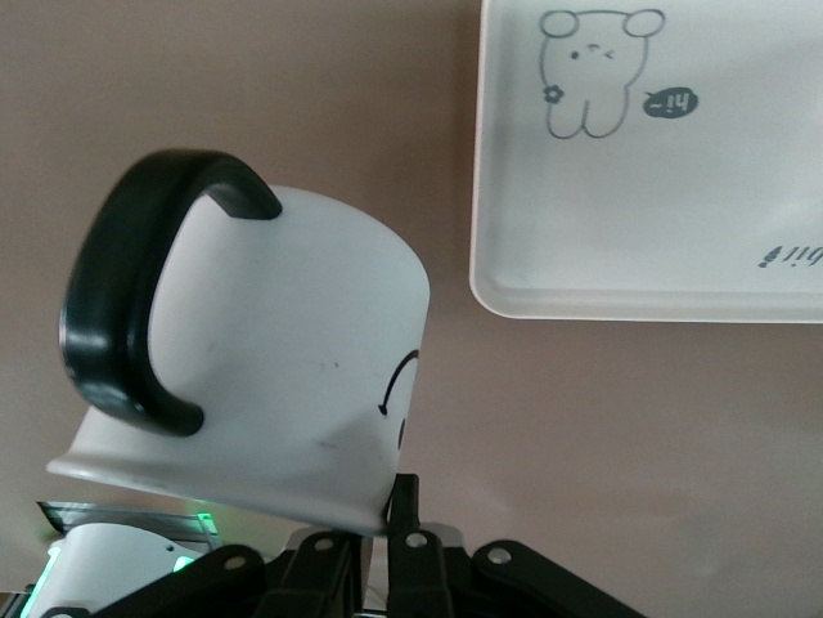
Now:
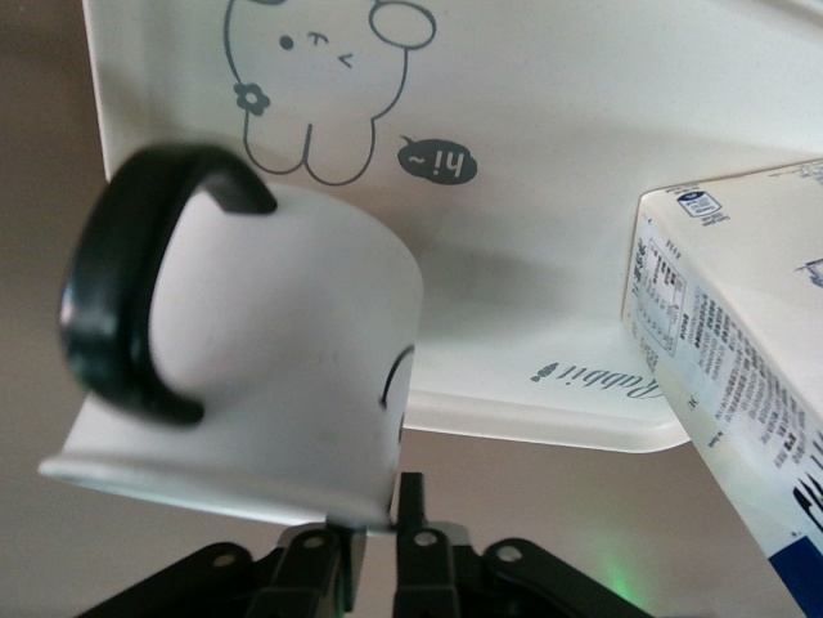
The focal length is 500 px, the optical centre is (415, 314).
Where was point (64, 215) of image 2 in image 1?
[437, 197]
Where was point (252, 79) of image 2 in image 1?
[554, 82]
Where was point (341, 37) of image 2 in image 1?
[606, 43]
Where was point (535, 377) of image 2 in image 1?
[762, 263]
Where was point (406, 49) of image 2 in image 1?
[646, 37]
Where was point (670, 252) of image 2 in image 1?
out of view
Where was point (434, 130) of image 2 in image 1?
[666, 83]
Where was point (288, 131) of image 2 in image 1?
[574, 109]
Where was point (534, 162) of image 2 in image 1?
[740, 85]
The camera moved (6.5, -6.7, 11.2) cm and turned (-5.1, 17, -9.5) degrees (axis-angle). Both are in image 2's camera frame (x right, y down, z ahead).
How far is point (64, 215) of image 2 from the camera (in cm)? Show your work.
In image 1: (437, 197)
Lens distortion: small
With the camera's turn undone = (437, 197) rotated by (5.1, -17, 9.5) degrees = (309, 138)
Disparity in x = 309 − 64 = 245 px
Pixels from centre = 309 − 415 = -106 px
Depth = (focal length × move right − pixels from centre × move ahead) ÷ disparity = (500 × 6.5 − (-106) × 11.2) ÷ 245 = (3250 − (-1187.2)) ÷ 245 = 4437.2 ÷ 245 = 18.1 cm
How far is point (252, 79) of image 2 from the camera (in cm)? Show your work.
In image 1: (554, 82)
Lens distortion: small
With the camera's turn undone = (554, 82) rotated by (5.1, -17, 9.5) degrees = (445, 53)
Disparity in x = 445 − 252 = 193 px
Pixels from centre = 445 − 415 = 30 px
Depth = (focal length × move right − pixels from centre × move ahead) ÷ disparity = (500 × 6.5 − 30 × 11.2) ÷ 193 = (3250 − 336) ÷ 193 = 2914 ÷ 193 = 15.1 cm
